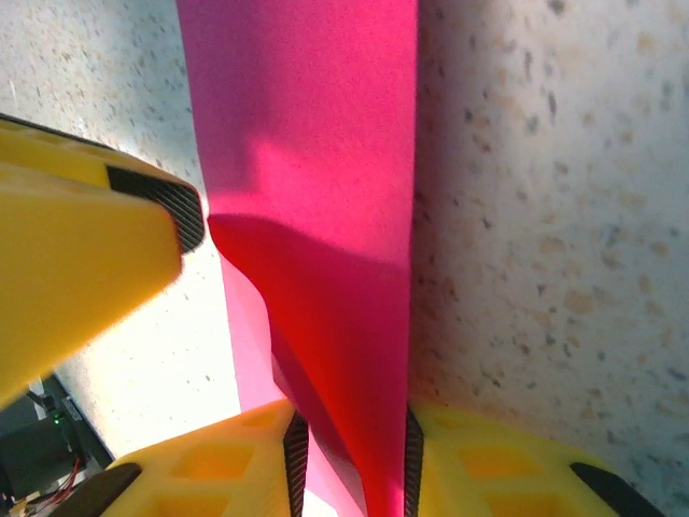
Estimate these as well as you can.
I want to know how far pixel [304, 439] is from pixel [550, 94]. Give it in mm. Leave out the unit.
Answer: 78
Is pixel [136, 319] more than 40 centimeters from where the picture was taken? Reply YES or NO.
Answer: NO
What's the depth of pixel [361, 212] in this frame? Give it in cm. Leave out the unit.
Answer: 8.7
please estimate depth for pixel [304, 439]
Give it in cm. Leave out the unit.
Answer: 8.8
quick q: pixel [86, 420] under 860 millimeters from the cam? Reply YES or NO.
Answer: YES
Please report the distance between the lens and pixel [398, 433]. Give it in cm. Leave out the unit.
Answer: 8.8
